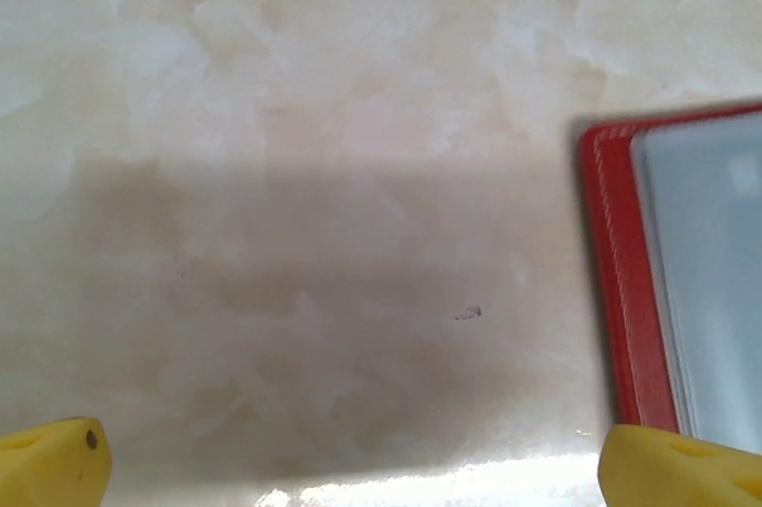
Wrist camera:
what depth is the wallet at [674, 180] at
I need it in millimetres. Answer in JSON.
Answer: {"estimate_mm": 138}
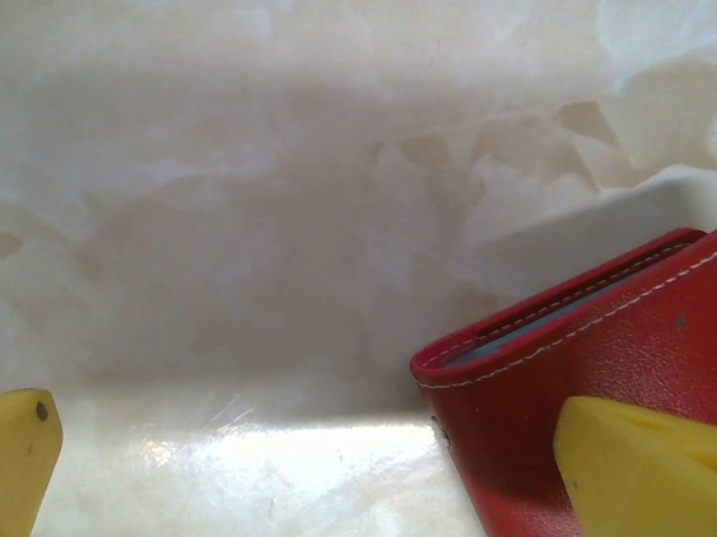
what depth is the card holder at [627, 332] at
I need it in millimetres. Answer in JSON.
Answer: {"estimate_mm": 98}
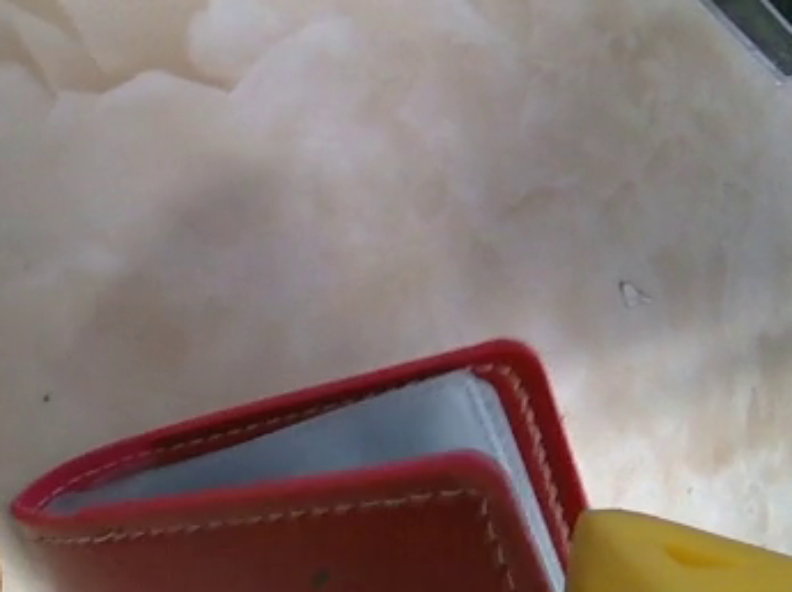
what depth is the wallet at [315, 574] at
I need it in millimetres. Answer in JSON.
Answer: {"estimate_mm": 101}
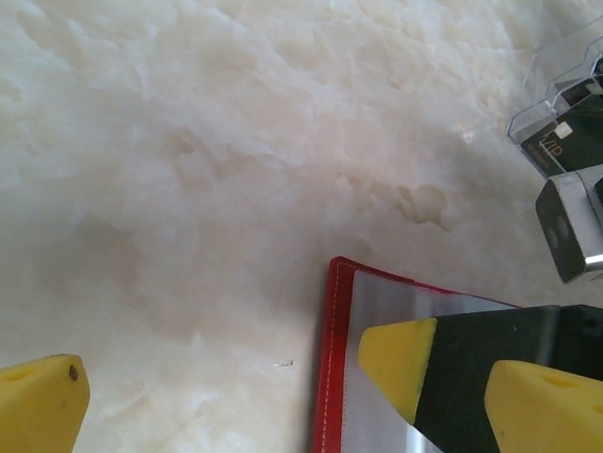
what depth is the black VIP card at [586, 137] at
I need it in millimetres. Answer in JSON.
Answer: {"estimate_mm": 289}
